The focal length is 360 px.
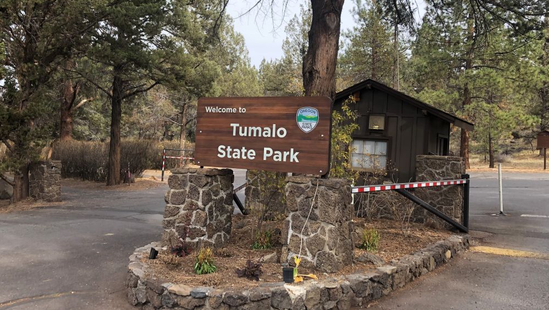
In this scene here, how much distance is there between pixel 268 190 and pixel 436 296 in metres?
3.12

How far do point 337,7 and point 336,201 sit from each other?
12.0 ft

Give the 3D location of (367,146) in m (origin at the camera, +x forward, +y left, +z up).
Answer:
(10.08, -2.59, 0.24)

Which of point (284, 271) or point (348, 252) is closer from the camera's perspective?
point (284, 271)

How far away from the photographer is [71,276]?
5337 millimetres

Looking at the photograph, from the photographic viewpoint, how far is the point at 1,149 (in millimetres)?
16968

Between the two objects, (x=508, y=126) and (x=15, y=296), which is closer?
(x=15, y=296)

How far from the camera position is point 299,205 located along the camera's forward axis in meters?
4.84

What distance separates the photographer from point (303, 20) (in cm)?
3443

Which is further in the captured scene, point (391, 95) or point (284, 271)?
point (391, 95)

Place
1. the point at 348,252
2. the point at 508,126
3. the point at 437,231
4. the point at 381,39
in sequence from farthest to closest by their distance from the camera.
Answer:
the point at 381,39
the point at 508,126
the point at 437,231
the point at 348,252

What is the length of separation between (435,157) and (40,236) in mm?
8902

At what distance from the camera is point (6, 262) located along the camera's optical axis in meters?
5.94

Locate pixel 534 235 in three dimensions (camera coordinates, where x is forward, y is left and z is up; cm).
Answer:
(792, -571, -177)

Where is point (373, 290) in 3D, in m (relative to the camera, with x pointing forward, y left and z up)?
(4.51, -1.24, -1.70)

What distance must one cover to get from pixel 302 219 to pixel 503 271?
344cm

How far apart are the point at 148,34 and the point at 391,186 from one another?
1239cm

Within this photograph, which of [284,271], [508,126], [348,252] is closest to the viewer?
[284,271]

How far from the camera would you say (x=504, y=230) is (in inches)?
334

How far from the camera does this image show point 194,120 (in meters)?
37.6

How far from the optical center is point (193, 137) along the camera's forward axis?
4228 cm

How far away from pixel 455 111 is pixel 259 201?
62.3 ft

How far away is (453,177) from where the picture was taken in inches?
319
